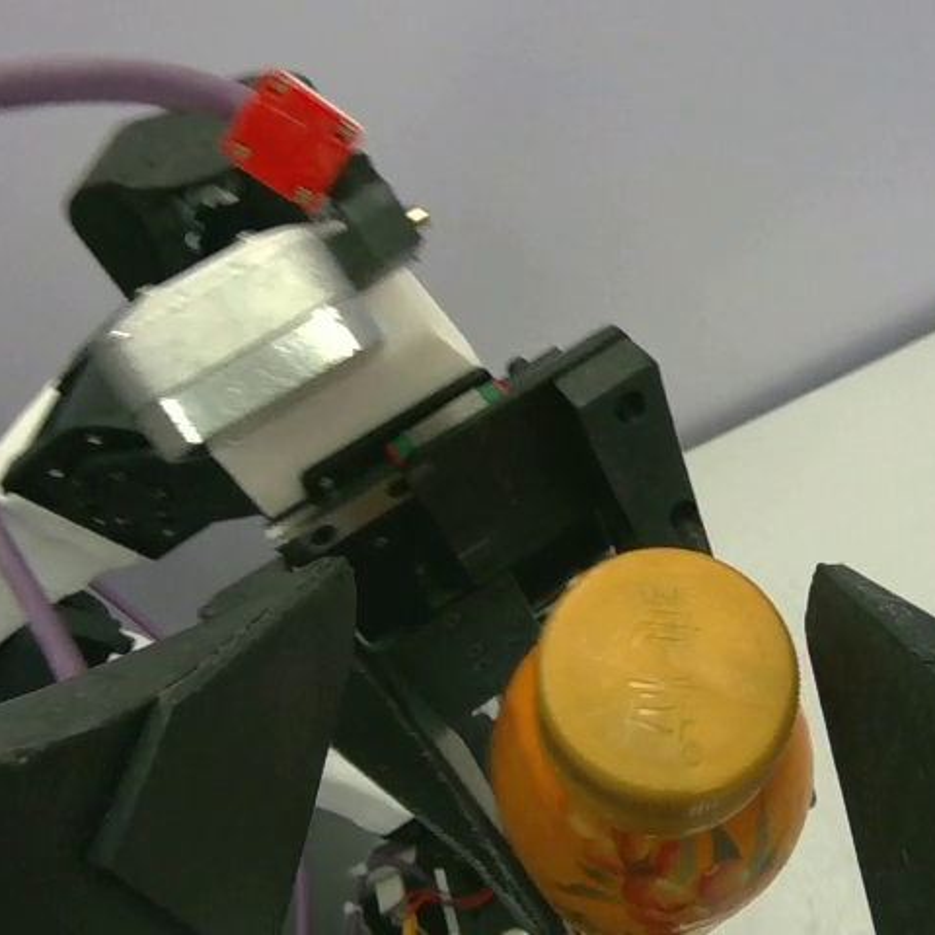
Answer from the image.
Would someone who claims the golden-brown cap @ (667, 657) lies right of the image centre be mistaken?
No

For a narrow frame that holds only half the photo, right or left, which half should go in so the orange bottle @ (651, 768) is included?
Right

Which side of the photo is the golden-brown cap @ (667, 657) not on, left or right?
Left

